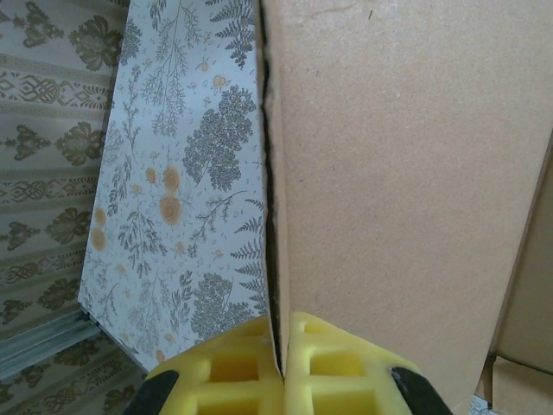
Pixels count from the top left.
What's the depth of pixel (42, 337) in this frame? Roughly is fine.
58 centimetres
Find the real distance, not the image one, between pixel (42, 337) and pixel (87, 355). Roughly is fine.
8 centimetres
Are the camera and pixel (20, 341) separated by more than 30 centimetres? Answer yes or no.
yes
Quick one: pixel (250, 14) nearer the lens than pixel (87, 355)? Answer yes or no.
yes
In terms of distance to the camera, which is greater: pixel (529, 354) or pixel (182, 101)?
pixel (182, 101)
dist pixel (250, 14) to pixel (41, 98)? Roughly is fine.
28 centimetres
